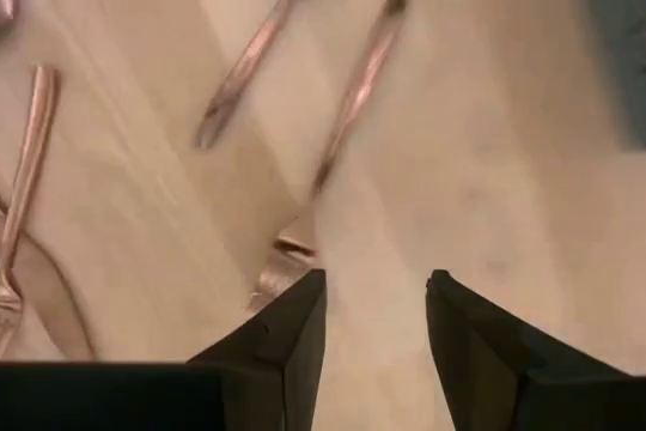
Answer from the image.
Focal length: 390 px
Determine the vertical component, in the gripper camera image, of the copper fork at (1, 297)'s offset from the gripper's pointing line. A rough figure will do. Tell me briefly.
Should be 64 mm down.
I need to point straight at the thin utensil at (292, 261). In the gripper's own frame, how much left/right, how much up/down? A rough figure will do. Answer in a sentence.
It's 41 mm left and 52 mm down in the gripper's frame.
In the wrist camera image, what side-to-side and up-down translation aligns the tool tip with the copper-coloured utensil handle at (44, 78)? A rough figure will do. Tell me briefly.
167 mm left and 54 mm up.
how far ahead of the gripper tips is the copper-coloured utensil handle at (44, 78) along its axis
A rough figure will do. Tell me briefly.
Approx. 118 mm.
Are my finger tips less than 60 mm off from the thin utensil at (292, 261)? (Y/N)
N
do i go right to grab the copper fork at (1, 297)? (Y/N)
N
